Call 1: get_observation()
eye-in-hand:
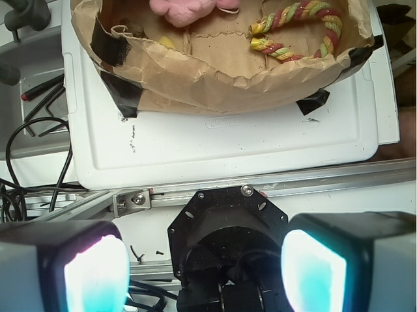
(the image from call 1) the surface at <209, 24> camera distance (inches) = 11
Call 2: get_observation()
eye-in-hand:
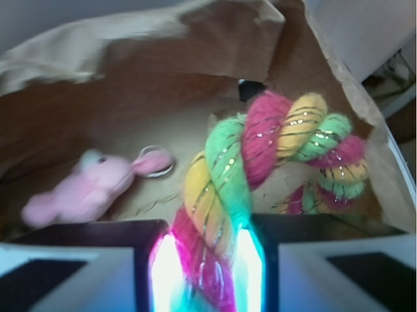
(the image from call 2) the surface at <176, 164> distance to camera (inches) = 8
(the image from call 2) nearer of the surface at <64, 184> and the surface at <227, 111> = surface at <64, 184>
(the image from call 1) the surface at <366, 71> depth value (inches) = 11
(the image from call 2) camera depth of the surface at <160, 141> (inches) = 8
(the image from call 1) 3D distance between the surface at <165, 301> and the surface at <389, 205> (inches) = 13
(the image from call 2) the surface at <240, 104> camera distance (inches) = 9
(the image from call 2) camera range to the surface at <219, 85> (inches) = 8
